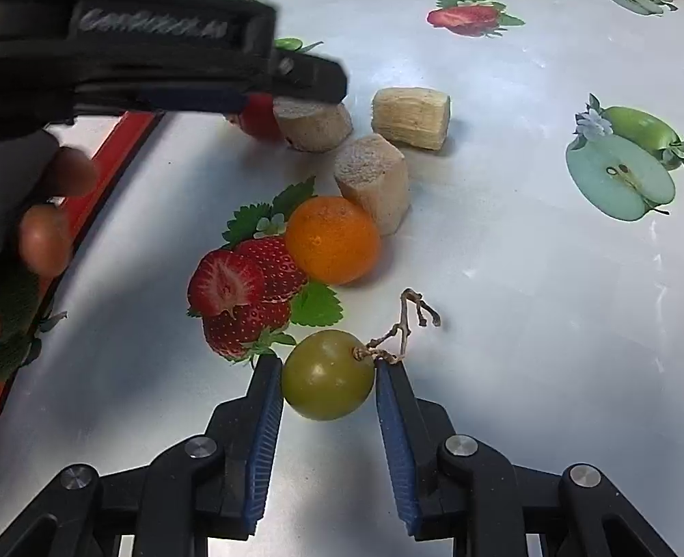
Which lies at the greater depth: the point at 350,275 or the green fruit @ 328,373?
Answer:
point at 350,275
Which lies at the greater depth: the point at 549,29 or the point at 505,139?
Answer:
point at 549,29
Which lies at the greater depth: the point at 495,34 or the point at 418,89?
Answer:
point at 495,34
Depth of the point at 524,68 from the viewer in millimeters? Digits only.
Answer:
222
